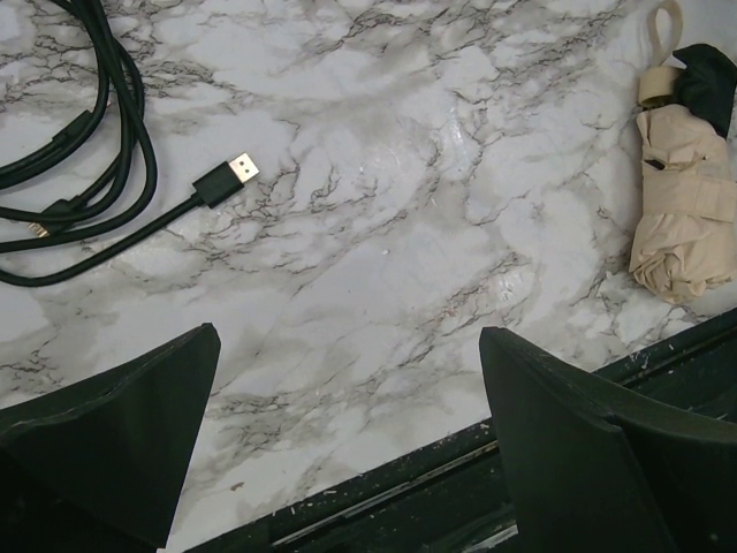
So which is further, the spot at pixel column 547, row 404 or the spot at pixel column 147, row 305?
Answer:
The spot at pixel column 147, row 305
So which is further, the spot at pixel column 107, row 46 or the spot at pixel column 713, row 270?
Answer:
The spot at pixel column 713, row 270
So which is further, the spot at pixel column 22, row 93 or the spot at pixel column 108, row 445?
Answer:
The spot at pixel column 22, row 93
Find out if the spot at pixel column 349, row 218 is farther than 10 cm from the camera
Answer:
Yes
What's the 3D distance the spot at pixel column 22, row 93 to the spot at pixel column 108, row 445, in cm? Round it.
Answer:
~28 cm
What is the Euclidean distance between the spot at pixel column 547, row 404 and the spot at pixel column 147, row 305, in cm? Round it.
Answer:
~27 cm
